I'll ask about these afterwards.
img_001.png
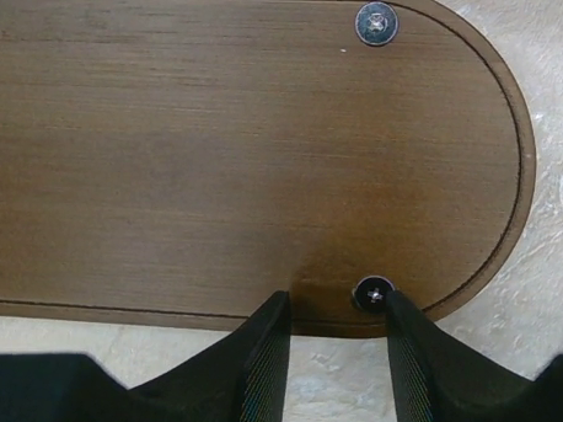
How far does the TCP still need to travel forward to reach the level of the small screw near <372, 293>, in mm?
19 millimeters
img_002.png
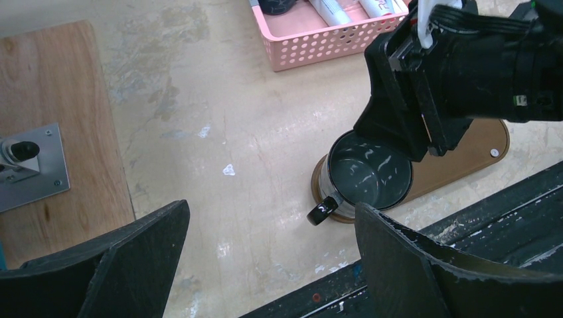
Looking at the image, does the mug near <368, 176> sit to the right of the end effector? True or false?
true
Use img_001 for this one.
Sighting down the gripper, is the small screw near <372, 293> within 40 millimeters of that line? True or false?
true
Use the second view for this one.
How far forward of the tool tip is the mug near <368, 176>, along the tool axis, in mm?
144 millimeters
